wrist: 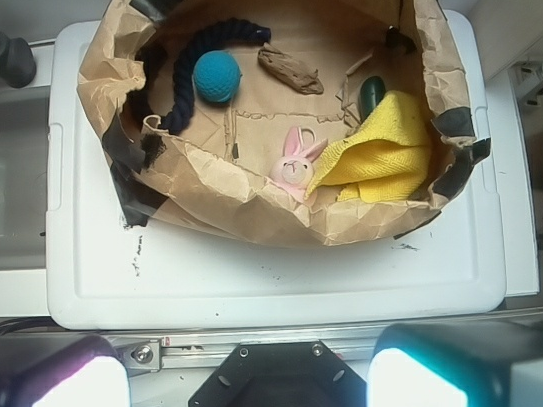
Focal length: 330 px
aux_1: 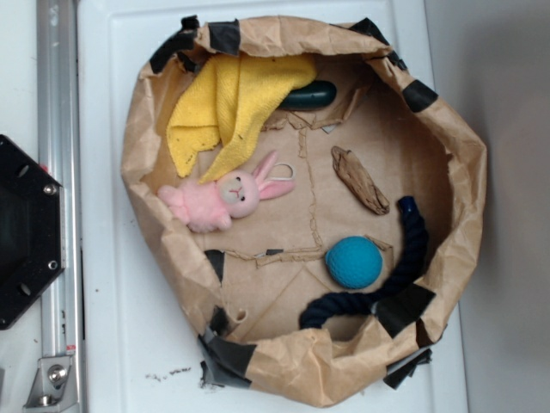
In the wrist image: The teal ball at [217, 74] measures 4.1 cm across.
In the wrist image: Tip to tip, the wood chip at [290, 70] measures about 6.9 cm.
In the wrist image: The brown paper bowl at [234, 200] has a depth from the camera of 18.2 cm.
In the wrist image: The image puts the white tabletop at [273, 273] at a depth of 29.4 cm.
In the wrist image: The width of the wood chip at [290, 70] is 2.4 cm.
